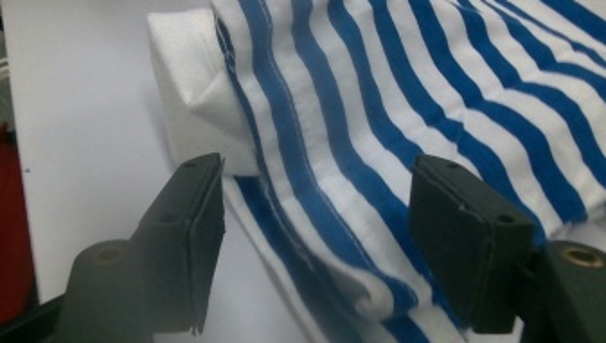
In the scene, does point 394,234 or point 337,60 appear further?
point 337,60

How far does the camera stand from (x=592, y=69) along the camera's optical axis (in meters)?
0.150

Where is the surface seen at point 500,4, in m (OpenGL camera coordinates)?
(0.097, 0.082, -0.193)

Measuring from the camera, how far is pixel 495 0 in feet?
0.639

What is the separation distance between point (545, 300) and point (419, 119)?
91 mm

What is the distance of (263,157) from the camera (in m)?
0.136

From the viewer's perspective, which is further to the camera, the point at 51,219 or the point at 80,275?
the point at 51,219

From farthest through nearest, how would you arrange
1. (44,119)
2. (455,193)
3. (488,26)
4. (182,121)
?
1. (44,119)
2. (488,26)
3. (182,121)
4. (455,193)

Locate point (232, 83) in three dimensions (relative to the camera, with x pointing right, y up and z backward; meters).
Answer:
(-0.024, 0.030, -0.130)

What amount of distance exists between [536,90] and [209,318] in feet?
0.460

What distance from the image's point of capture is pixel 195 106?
0.131 meters

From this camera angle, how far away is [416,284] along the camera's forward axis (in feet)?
0.383

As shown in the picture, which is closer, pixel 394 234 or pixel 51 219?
pixel 394 234

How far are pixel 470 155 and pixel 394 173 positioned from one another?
0.079 ft

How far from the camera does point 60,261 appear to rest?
0.144m

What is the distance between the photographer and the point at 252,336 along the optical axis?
12.8 centimetres

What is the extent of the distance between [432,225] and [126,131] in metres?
0.143

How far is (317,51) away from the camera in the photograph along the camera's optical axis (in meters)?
0.137

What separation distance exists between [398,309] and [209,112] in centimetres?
8.7

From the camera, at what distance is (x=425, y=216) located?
8.9 cm

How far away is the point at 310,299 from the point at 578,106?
112 mm

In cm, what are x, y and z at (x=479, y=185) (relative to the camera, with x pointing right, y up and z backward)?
(3.7, -0.3, -8.3)

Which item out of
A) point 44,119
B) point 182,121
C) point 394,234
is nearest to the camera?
point 394,234
